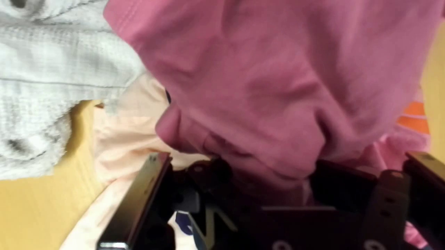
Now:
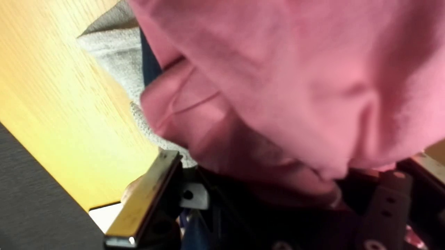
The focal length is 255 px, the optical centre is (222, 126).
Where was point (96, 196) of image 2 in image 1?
out of view
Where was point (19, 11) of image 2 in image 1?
[53, 207]
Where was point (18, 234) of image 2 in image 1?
out of view
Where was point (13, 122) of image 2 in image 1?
out of view
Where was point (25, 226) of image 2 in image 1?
out of view
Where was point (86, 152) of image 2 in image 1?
out of view
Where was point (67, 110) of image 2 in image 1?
out of view
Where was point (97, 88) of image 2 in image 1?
out of view
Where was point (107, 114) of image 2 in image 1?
out of view
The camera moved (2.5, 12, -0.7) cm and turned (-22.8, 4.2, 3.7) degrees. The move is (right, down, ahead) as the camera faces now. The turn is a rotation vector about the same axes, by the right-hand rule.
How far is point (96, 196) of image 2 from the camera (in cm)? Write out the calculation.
Same point in image 1: out of view, so can't triangulate
Depth by eye ≈ 48.7 cm
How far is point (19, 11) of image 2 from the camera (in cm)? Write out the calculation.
Same point in image 1: (53, 207)
Lens distortion: small
With the camera's turn undone = (53, 207) rotated by (22.8, -4.2, -3.7) degrees = (37, 116)
Disparity in y = 116 - 11 = 105 px
Pixels from centre = 116 - 126 = -10 px
Depth = (focal length · move down - pixels from centre · move ahead) / disparity = (255 · 12 - (-10) · (-0.7)) / 105 = (3060 - 7) / 105 = 3053 / 105 = 29.1 cm
